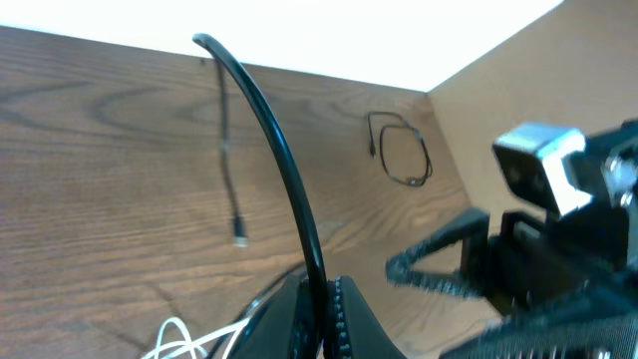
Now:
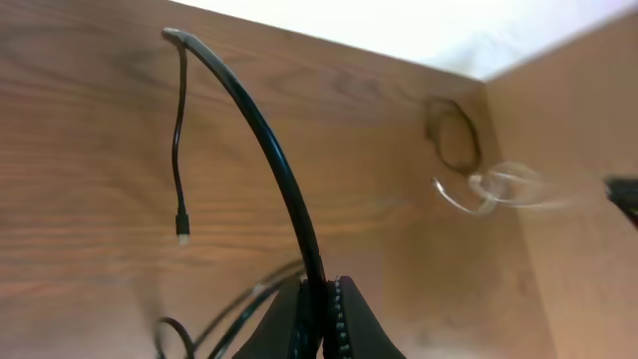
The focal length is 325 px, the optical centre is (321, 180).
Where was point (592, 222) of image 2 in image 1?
hidden
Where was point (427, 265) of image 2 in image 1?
[380, 289]
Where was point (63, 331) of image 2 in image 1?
out of view
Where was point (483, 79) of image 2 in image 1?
[427, 89]
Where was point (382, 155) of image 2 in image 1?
[319, 176]
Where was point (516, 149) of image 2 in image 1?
[467, 154]
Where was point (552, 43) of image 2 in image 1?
[484, 48]
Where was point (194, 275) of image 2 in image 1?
[84, 341]
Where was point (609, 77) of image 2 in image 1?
[540, 76]
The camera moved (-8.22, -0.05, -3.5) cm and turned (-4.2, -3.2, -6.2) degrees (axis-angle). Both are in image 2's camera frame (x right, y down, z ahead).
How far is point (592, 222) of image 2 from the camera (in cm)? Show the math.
Match in image 1: hidden, so can't triangulate
Depth by eye ≈ 74.3 cm
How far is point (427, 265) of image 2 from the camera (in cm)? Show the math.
Match in image 1: (380, 289)
Lens distortion: small
Corrected for the turn = (380, 289) rotated by (4.2, 3.2, 6.2) degrees = (387, 271)
Disparity in x = 387 − 427 = -40 px
Pixels from centre = 387 − 321 = 66 px
Depth = (focal length × move right − pixels from centre × move ahead) ÷ disparity = (325 × (-8.22) − 66 × (-3.5)) ÷ (-40) = (-2671.5 − (-231)) ÷ (-40) = -2440.5 ÷ (-40) = 61.0 cm
